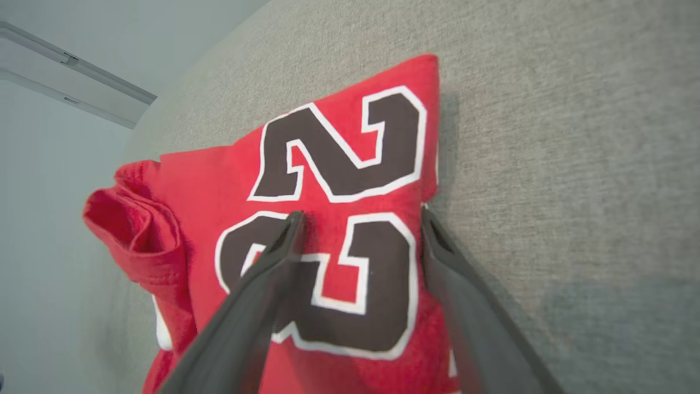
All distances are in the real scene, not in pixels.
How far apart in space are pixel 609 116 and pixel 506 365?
0.280ft

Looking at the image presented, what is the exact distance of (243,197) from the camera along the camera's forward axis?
140 millimetres

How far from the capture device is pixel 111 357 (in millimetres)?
281

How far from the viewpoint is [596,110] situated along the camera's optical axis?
8.7 cm

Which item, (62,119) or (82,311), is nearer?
(82,311)

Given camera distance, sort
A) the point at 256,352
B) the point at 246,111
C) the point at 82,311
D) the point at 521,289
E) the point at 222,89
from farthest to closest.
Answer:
the point at 82,311, the point at 222,89, the point at 246,111, the point at 521,289, the point at 256,352

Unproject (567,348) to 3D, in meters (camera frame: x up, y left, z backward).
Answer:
(-0.045, -0.064, -0.077)

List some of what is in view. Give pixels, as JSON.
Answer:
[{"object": "black number", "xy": [339, 166]}]

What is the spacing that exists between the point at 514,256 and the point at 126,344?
351 mm

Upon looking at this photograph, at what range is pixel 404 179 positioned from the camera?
93 millimetres

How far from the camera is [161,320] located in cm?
16.2

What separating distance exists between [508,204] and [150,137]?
1.489 feet

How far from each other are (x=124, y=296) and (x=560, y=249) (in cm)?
38.4

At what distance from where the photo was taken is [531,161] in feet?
0.309

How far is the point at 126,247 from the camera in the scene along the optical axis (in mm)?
156

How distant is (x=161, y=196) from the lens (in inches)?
7.05

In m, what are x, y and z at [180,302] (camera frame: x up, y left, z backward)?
(-0.063, 0.099, -0.156)

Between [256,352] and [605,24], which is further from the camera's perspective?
[605,24]
